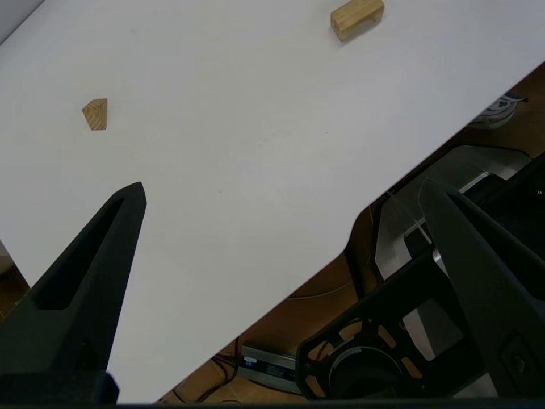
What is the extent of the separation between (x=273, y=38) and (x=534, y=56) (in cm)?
32.2

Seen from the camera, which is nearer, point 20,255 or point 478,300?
point 478,300

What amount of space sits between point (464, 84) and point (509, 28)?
0.281ft

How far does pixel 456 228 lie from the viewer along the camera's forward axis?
4.08 inches

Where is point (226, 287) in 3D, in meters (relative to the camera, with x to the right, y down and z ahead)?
(-0.062, 0.111, 0.488)

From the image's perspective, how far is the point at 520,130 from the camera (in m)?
1.101

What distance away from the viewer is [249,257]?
0.486 meters

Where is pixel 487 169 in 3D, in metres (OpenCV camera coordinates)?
(0.469, -0.076, 0.810)

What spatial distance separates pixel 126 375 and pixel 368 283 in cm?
82.5

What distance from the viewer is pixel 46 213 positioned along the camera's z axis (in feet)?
1.776

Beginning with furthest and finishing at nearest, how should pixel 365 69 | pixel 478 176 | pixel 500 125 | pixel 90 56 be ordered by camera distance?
pixel 500 125 > pixel 478 176 > pixel 90 56 > pixel 365 69

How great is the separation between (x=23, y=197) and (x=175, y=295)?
0.955ft

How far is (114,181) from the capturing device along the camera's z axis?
52.6 cm

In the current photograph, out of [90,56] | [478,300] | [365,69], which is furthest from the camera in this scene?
[90,56]

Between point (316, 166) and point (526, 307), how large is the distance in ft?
1.350

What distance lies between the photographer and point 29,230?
21.42 inches

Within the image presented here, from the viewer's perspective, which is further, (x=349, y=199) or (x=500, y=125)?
(x=500, y=125)

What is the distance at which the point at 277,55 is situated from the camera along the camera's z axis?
50.0 centimetres

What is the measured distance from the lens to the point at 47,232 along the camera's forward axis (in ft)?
1.767

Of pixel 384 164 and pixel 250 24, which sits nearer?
pixel 384 164

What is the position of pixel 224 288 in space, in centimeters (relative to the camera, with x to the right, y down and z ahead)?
(-6.5, 11.3, 48.9)

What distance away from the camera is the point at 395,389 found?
0.390 m

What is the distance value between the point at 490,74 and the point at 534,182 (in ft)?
0.463
